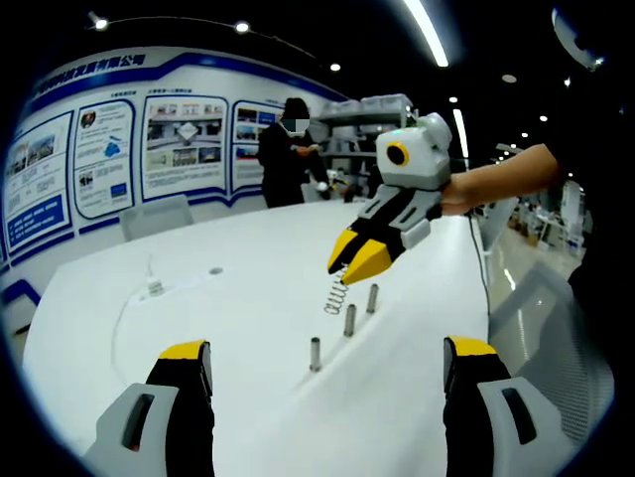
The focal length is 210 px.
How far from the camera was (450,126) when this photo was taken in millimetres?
3377

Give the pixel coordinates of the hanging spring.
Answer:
(337, 292)

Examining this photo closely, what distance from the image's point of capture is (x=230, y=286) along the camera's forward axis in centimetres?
42.6

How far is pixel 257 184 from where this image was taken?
2359 millimetres

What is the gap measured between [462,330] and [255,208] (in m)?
2.467

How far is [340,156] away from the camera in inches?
108.76

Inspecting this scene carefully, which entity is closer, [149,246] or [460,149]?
[149,246]

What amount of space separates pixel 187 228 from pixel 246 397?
90.0 centimetres

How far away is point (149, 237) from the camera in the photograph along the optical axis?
710 mm

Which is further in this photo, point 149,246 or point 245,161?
point 245,161

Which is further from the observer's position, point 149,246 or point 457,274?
point 149,246

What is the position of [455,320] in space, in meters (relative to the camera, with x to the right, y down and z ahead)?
(0.254, 0.149, 0.327)

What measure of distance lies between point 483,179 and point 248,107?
2493mm

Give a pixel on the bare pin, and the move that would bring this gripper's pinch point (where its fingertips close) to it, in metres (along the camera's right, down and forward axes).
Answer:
[316,354], offset (-0.013, 0.077, 0.116)

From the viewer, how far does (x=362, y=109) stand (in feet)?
7.233

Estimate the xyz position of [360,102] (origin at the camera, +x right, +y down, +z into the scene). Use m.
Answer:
(0.471, -1.791, 2.232)

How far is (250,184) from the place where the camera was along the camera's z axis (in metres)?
2.285

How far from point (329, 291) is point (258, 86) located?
8.432 feet

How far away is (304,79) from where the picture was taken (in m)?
2.332
